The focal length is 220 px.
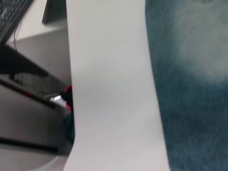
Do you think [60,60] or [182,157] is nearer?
[182,157]

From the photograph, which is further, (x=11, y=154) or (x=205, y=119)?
(x=11, y=154)

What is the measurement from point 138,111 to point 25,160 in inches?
17.82

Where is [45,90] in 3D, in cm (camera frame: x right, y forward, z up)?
(-40.4, 123.0, -2.3)

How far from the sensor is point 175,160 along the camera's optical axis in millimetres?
245

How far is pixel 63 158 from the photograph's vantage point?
0.698 meters

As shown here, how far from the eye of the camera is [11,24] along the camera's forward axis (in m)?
0.746

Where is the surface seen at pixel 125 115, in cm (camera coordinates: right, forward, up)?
(1.3, 28.8, -4.0)

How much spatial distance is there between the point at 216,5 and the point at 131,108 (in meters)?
0.183

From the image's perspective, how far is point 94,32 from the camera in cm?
36.1

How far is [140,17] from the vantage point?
0.340 meters

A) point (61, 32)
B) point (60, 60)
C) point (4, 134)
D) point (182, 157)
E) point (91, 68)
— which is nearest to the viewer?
point (182, 157)

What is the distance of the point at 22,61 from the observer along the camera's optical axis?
797 millimetres

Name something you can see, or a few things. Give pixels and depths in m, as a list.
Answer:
- denim (192, 107): 0.261 m

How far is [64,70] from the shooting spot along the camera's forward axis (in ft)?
2.963

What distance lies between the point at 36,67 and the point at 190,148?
746 mm

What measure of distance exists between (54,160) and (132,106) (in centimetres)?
51.7

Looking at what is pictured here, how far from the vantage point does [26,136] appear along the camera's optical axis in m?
0.562
